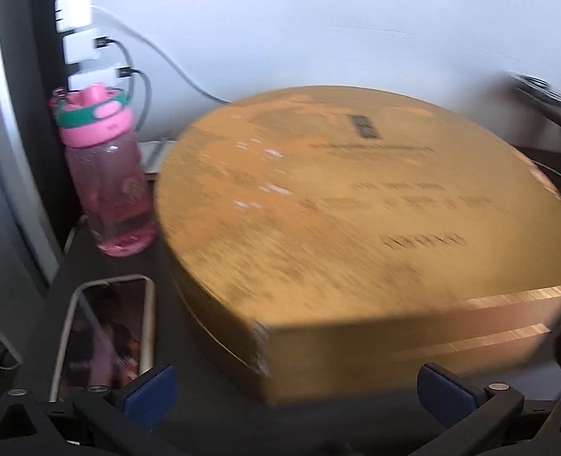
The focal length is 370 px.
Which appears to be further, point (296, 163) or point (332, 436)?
point (296, 163)

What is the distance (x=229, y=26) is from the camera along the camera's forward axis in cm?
49.4

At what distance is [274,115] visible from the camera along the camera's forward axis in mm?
352

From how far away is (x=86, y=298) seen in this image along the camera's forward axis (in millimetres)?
302

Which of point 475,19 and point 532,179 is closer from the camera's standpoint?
point 532,179

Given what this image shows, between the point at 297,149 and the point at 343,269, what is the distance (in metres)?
0.132

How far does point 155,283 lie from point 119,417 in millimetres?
268

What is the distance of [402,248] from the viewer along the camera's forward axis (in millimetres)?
222

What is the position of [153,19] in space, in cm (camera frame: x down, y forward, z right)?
(-31.7, 47.1, -19.1)

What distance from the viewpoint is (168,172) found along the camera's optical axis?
0.926ft

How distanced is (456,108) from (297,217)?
50.3 centimetres

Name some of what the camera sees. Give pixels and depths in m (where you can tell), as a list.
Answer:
- pink water bottle (110, 176)
- large round gold gift box (367, 221): 0.239 m
- phone (107, 331): 0.273 m

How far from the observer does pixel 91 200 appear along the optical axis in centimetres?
32.6

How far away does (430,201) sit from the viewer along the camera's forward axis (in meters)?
0.259

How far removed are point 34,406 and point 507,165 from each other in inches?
15.14

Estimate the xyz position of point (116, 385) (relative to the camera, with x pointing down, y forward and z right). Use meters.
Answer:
(0.110, 0.233, -0.121)

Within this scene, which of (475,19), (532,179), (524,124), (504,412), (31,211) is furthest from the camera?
(524,124)

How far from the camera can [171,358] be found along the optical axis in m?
0.266
